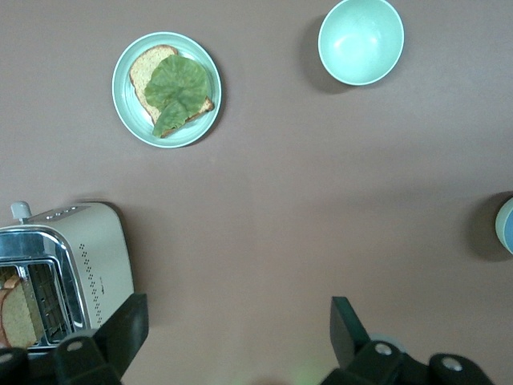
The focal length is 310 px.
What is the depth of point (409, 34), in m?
0.537
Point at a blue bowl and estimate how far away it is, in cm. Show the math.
Position in the image: (362, 31)
Edge pixels: (318, 42), (403, 42)
Apparent size = 403 - 318 = 85 px
Real size ≈ 13.4 cm
Distance = focal length * real size / apparent size = 310 * 13.4 / 85 = 48.9 cm
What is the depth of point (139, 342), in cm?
14.2
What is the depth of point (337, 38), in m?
0.532
